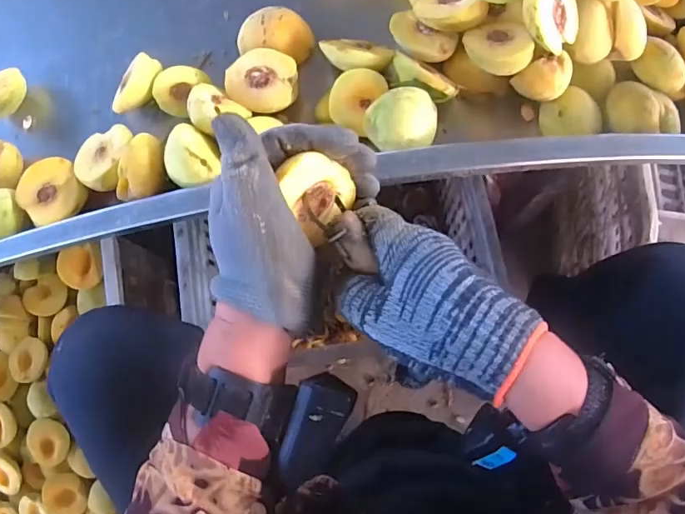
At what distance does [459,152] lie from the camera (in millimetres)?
382

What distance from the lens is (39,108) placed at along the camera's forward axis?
1.583ft

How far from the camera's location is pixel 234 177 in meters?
0.267

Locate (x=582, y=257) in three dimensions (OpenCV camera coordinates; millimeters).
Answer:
(357, -13, 700)

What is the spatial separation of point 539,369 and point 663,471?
10.6cm

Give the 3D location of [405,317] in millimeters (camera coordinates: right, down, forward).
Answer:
(33, 31, 265)

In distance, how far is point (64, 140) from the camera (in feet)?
1.543

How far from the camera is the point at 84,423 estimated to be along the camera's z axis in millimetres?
364

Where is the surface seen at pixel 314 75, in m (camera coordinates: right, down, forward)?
(-0.020, -0.173, 0.470)

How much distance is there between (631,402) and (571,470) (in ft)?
0.170

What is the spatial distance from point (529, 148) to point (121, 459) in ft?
1.353

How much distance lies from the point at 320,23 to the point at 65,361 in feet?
1.306

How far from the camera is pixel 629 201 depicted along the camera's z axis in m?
0.537

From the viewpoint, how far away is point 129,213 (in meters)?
0.393

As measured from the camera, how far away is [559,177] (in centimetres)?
58.1

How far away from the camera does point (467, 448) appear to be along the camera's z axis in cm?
29.7
